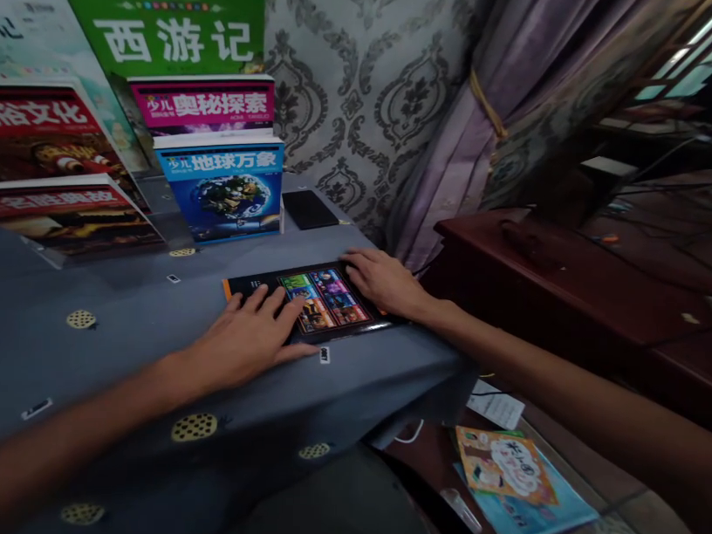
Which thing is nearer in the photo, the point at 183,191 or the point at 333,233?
the point at 183,191

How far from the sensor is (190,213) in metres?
0.34

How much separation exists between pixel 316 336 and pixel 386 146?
759mm

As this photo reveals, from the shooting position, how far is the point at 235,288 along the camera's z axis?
343mm

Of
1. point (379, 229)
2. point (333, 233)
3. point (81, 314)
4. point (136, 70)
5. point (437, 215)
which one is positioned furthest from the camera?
point (379, 229)

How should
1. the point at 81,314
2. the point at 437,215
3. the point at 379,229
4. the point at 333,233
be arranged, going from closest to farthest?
the point at 81,314, the point at 333,233, the point at 437,215, the point at 379,229

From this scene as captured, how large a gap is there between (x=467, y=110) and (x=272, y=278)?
0.79 m

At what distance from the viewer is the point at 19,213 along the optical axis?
0.21 m

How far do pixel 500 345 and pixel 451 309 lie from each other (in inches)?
2.31

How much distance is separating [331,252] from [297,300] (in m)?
0.15

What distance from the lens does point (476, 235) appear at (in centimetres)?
52.4

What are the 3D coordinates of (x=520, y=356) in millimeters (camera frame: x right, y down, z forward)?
(146, 109, 310)

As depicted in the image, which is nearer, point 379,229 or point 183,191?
point 183,191

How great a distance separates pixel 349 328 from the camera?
0.33 metres

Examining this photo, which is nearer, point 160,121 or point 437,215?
point 160,121

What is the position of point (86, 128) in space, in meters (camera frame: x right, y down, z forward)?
(-0.277, -0.193, 0.221)

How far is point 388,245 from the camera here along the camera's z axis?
1.20 meters

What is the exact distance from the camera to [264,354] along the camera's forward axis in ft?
0.80

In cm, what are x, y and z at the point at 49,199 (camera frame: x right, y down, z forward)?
(-31.2, -9.2, 21.2)

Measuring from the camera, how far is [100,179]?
0.21m

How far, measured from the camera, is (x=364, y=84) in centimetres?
63.5

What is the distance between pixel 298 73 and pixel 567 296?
70.1 centimetres

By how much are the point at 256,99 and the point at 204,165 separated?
11.3 centimetres
